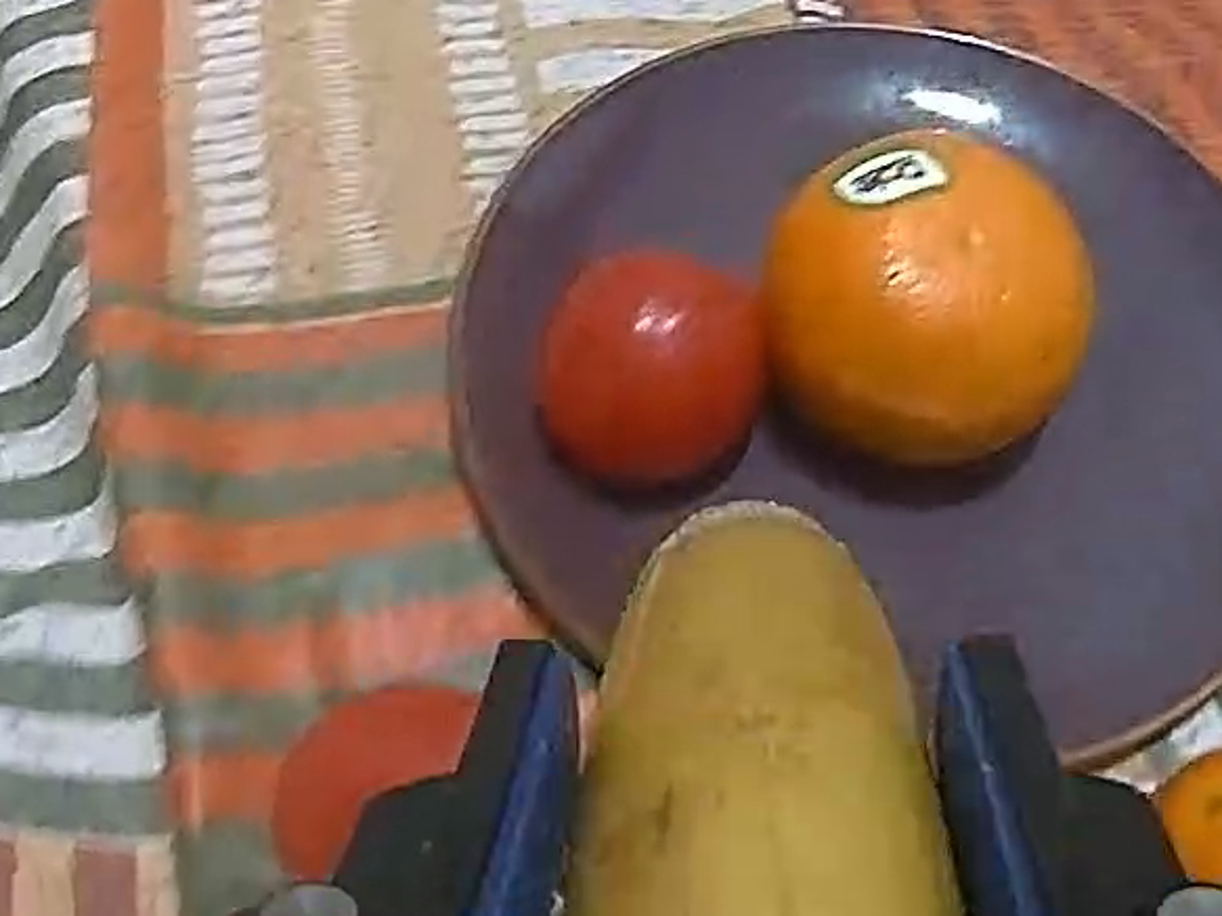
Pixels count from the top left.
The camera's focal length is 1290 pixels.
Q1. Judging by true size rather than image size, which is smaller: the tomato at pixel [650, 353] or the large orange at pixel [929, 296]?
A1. The tomato

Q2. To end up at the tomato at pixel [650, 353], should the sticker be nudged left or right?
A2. Left

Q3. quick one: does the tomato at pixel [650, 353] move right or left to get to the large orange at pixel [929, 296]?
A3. Right

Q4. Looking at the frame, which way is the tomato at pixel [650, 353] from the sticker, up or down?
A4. Down

